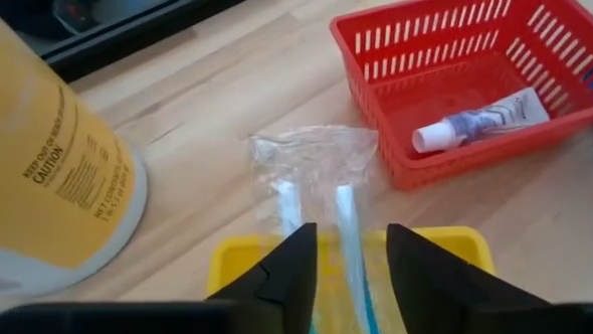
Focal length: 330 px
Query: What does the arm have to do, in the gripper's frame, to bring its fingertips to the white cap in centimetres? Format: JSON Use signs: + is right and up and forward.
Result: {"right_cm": 5.5, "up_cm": 1.6, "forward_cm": 9.4}
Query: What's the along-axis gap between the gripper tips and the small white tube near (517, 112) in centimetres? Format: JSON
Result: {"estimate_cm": 11.6}
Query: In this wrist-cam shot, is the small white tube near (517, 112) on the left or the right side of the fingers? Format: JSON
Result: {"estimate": "right"}
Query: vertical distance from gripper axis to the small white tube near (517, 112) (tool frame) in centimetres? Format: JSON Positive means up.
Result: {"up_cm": 2.8}
